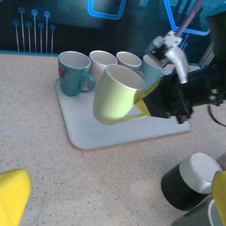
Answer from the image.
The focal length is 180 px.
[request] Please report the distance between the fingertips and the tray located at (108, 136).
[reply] About 36.3 cm.
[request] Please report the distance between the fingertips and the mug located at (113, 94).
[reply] About 23.7 cm.
